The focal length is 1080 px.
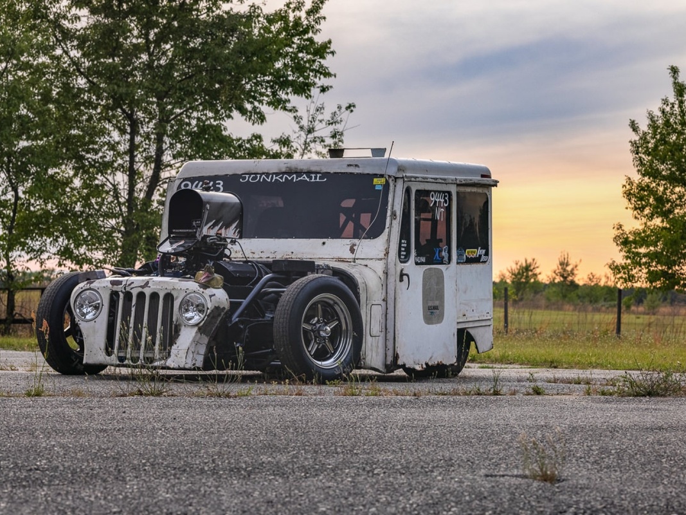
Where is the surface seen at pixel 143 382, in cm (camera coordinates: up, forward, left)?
(-99, 853, 159)

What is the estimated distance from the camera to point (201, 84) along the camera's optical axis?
27.8 metres

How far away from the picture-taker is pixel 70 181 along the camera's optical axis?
27.8 metres

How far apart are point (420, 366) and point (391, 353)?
47 cm

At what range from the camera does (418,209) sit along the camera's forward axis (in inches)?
452

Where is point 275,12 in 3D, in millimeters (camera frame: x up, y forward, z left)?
(7344, 32257, 2027)

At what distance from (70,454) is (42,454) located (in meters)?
0.13

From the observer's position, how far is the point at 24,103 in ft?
84.8

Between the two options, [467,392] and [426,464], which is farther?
[467,392]

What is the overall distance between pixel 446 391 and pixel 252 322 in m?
2.02

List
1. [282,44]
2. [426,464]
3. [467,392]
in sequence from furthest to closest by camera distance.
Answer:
1. [282,44]
2. [467,392]
3. [426,464]

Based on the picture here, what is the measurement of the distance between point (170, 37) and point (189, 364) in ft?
65.7

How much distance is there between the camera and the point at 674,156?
31022 millimetres

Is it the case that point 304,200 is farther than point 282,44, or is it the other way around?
point 282,44

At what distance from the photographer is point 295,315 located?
9737 mm

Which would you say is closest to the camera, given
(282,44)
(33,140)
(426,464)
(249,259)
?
(426,464)

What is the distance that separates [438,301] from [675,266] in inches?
830

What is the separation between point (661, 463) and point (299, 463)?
5.80ft

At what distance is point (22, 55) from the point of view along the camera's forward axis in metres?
26.0

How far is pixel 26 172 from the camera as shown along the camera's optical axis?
85.2 ft

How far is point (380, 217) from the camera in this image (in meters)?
11.1

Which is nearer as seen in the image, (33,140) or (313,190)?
(313,190)

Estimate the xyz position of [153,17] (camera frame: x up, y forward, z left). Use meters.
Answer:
(6.31, 28.20, 4.97)
